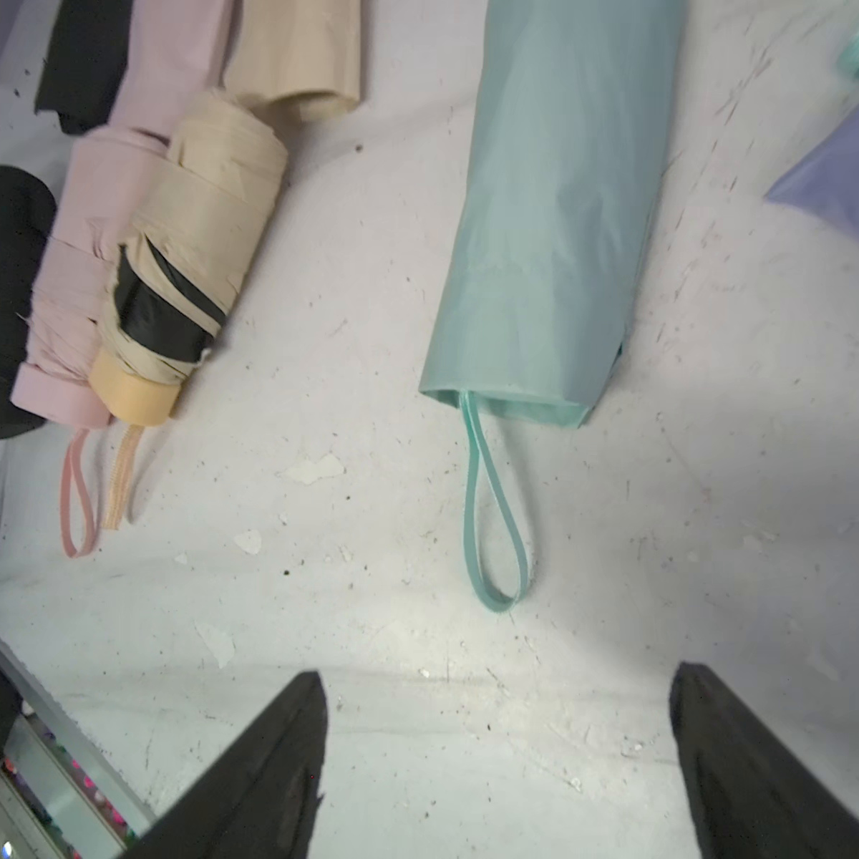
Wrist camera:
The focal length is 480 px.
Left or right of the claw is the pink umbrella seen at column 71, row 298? Left.
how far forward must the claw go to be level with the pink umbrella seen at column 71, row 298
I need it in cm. ~19.8 cm.
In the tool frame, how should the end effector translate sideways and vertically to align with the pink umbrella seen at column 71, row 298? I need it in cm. Left 23.3 cm; up 2.9 cm.
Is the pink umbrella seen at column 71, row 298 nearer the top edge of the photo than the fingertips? Yes.
